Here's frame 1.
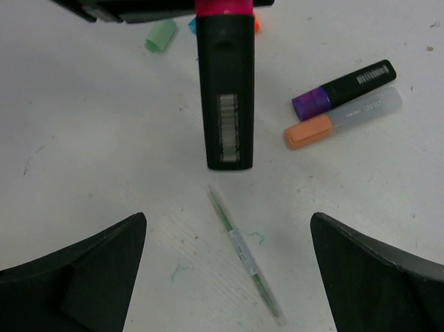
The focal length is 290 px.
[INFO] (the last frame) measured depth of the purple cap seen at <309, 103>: 28.9 centimetres
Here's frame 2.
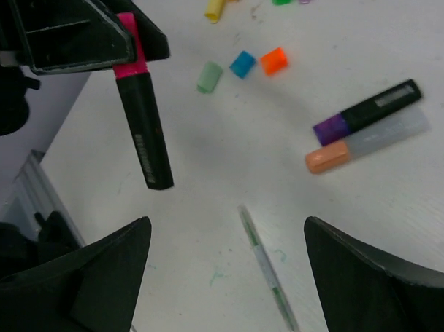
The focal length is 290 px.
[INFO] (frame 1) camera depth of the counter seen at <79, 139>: 34.9 centimetres
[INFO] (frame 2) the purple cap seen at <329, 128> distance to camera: 30.3 centimetres
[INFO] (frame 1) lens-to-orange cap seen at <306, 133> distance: 28.2 centimetres
